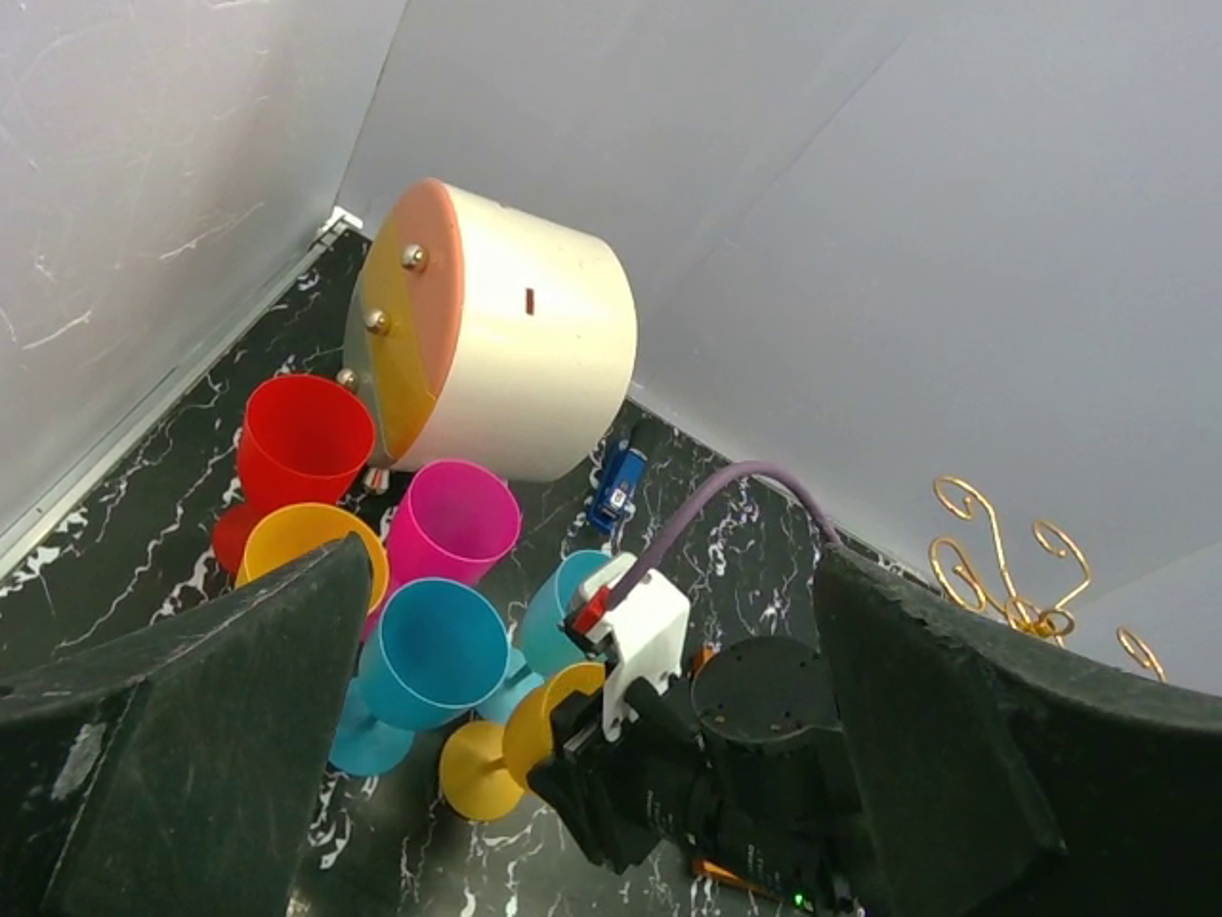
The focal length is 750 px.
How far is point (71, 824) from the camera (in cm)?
6.7
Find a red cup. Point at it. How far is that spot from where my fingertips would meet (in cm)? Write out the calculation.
Where the fingertips would meet: pixel (587, 558), depth ≈ 14.9 cm
Red cup: pixel (308, 430), depth ≈ 53.2 cm
Forward = object depth − fingertip depth = 53.2 − 14.9 = 38.3 cm
Right of the fingertips ≈ -20.4 cm
Down from the fingertips ≈ -4.2 cm
Total distance = √(forward² + right² + down²) = √(38.3² + (-20.4)² + (-4.2)²) = 43.6 cm
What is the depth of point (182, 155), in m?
0.485
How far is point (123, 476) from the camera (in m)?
0.573
